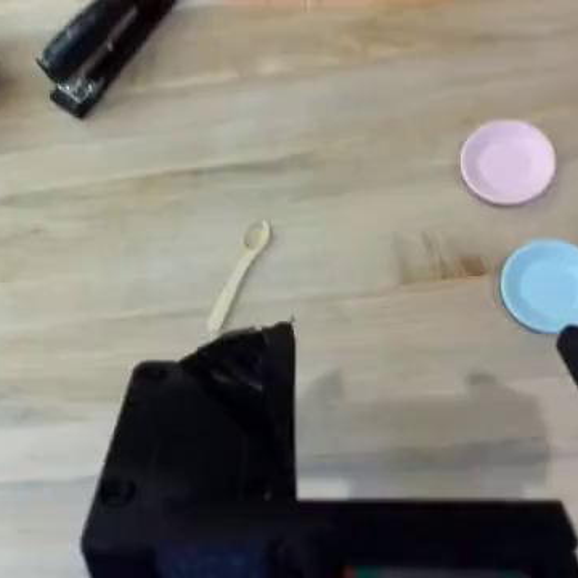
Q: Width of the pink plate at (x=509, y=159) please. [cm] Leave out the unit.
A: 7.8
